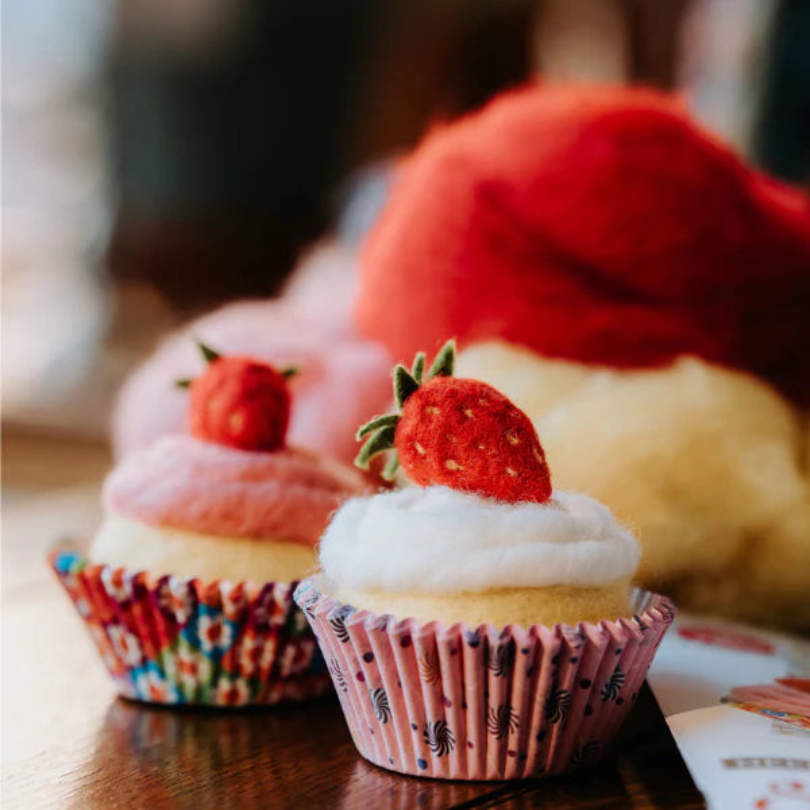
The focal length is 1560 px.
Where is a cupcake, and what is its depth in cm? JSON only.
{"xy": [477, 597], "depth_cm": 27.8}
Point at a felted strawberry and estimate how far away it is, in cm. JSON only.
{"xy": [458, 435], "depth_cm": 28.0}
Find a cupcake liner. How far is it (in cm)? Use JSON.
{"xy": [483, 689], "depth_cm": 27.8}
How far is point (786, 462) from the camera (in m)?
0.347
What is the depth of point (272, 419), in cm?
32.9
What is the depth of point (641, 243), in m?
0.352
